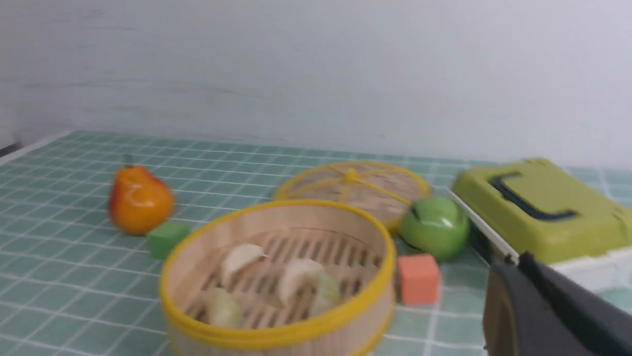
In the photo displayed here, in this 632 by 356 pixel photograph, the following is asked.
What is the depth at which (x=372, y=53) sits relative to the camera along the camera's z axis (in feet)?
2.48

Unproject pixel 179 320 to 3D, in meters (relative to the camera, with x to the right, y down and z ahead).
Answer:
(-0.112, 0.116, 0.388)

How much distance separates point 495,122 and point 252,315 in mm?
501

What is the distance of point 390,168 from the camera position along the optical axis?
2.221ft

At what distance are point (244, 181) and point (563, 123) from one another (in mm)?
498

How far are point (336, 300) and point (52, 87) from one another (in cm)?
92.2

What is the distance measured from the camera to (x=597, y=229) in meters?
0.41

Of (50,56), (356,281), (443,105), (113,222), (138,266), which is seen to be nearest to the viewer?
(356,281)

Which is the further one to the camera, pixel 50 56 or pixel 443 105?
pixel 50 56

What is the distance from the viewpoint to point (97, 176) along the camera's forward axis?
842 mm

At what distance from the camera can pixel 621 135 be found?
0.67 m

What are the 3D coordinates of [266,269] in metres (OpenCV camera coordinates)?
(-0.053, 0.098, 0.500)

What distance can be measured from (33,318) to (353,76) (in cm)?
55.6

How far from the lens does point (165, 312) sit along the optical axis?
40.1cm

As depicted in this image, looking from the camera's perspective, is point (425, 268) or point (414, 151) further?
point (414, 151)

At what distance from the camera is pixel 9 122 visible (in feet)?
3.77

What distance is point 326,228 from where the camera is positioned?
21.74 inches

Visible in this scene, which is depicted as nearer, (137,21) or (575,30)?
(575,30)

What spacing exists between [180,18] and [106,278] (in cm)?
50.7

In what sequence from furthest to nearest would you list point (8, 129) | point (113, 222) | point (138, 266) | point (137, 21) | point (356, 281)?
point (8, 129) → point (137, 21) → point (113, 222) → point (138, 266) → point (356, 281)

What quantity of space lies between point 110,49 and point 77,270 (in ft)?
1.75

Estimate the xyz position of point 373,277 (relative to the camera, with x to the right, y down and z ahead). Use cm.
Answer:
(5.7, 9.7, 45.6)

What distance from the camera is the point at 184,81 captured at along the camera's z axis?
3.014 ft
